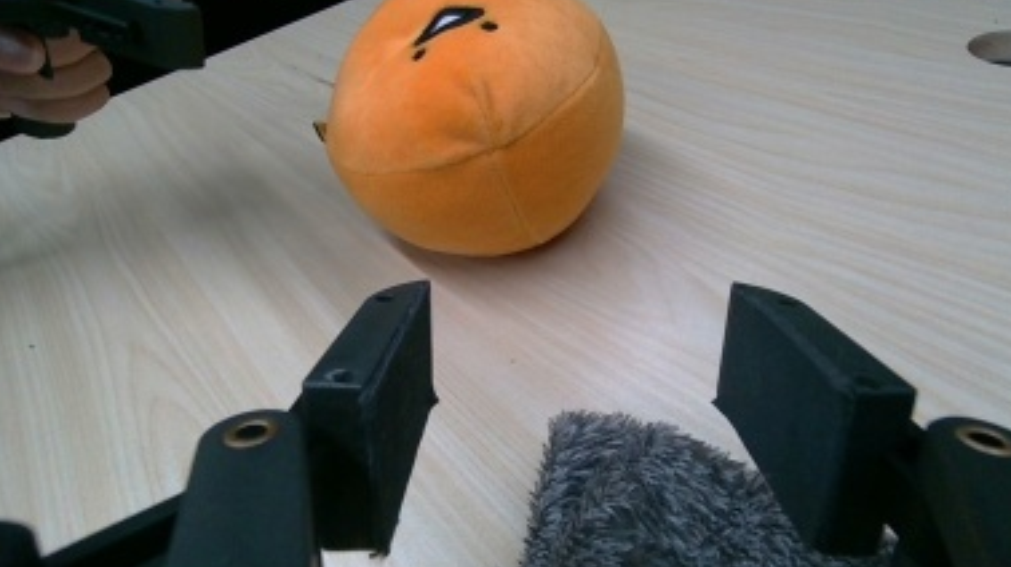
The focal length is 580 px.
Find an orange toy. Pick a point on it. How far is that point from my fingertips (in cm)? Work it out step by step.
Where the fingertips would meet: pixel (566, 314), depth ≈ 11.2 cm
Orange toy: pixel (477, 113), depth ≈ 19.4 cm
Forward = object depth - fingertip depth = 19.4 - 11.2 = 8.2 cm
Right of the fingertips ≈ -2.3 cm
Down from the fingertips ≈ -6.2 cm
Straight-line distance = sqrt(forward^2 + right^2 + down^2) = sqrt(8.2^2 + (-2.3)^2 + (-6.2)^2) = 10.5 cm
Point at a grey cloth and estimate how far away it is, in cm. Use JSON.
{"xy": [648, 520], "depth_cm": 14.3}
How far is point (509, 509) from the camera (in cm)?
17.6
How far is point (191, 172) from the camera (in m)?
0.38
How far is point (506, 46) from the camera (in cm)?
19.8
